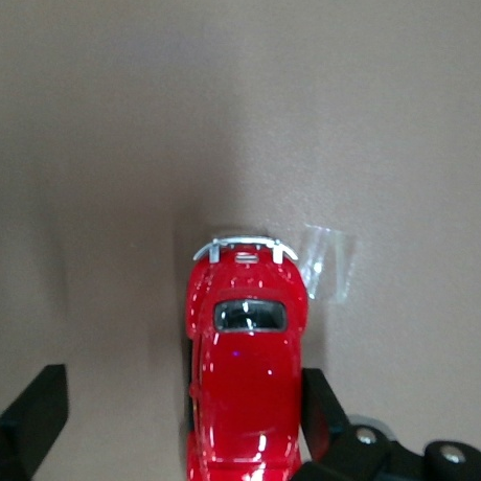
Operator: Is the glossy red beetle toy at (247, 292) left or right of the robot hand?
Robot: Right
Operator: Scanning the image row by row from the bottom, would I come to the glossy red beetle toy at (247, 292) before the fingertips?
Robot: No
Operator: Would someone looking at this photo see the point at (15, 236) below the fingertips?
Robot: No
